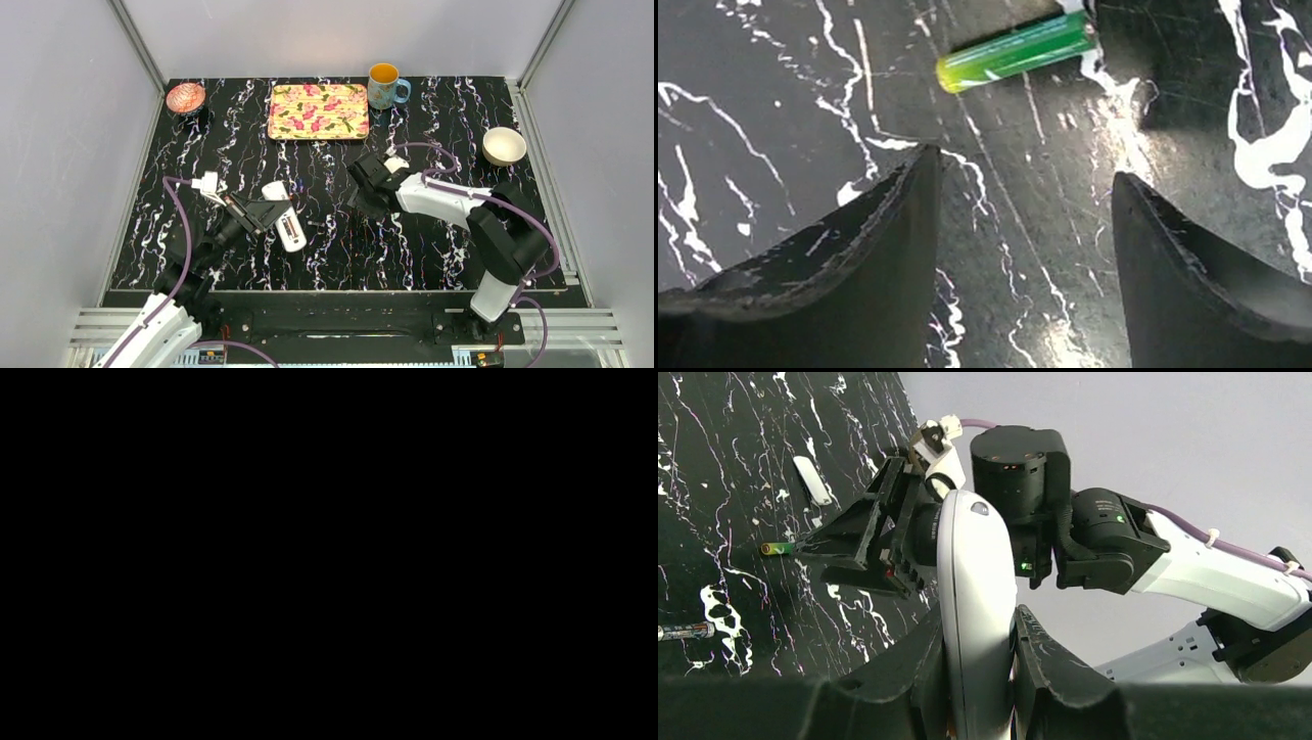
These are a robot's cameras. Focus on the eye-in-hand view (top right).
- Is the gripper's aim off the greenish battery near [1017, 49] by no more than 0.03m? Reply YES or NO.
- YES
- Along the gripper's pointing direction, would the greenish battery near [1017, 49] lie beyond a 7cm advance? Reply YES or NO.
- NO
